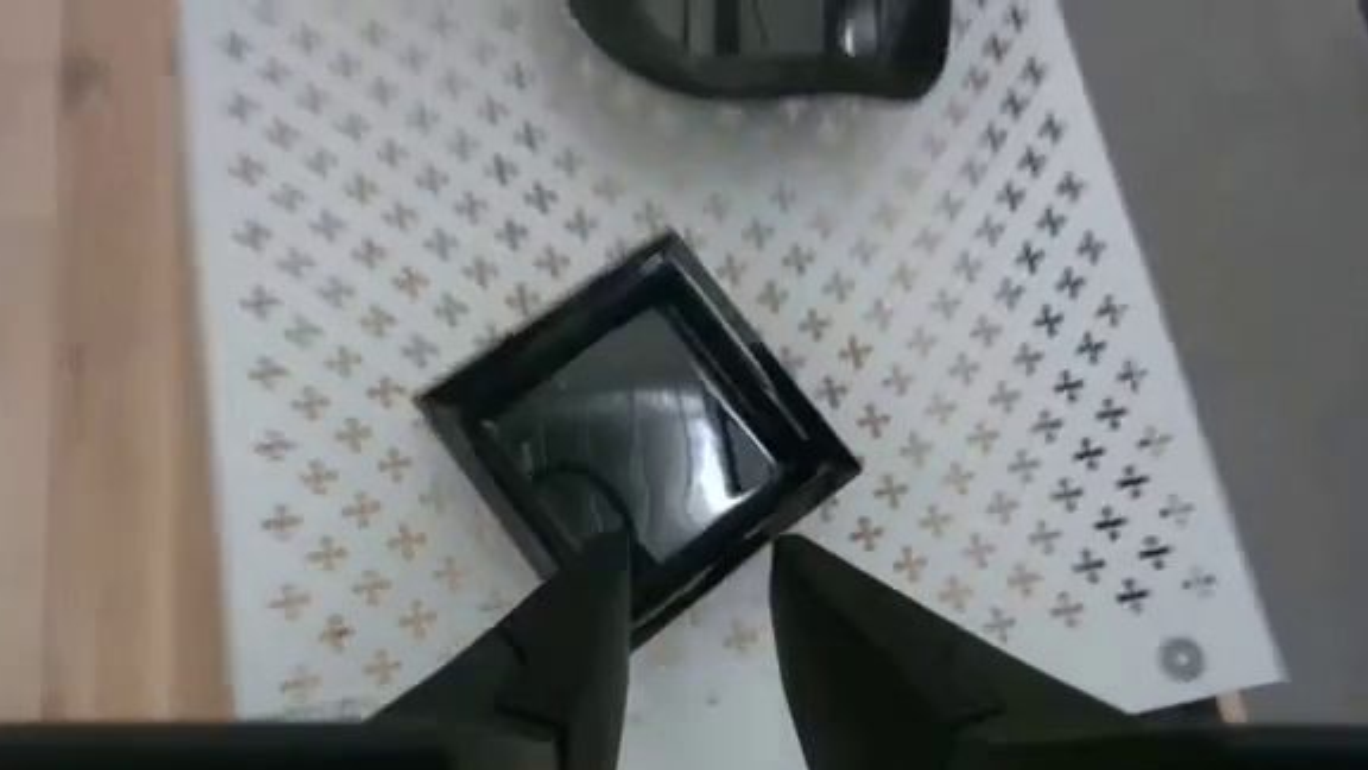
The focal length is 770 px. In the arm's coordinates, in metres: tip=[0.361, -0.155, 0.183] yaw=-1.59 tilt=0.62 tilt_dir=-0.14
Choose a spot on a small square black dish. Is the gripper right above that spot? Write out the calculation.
Small square black dish: pixel (630, 419)
Spot straight below the gripper: (666, 581)
Error right in the image ≈ -0.008 m
Error up in the image ≈ 0.033 m
Image right, in the arm's axes = (cos(yaw), sin(yaw)) = (cos(-1.59), sin(-1.59)) = (-0.019, -1.000)
Image up, in the arm's axes = (-sin(yaw), cos(yaw)) = (1.000, -0.019)
Move = error right × image right + error up × image up = -0.008 × (-0.019, -1.000) + 0.033 × (1.000, -0.019) = (0.033, 0.007) m
Target = tip + move = (0.361, -0.155) + (0.033, 0.007) = (0.394, -0.148) m
Length of the move = √(0.033² + 0.007²) = 0.034 m
Lined up (within 0.02 m)? 0.034 ≥ 0.02, so no
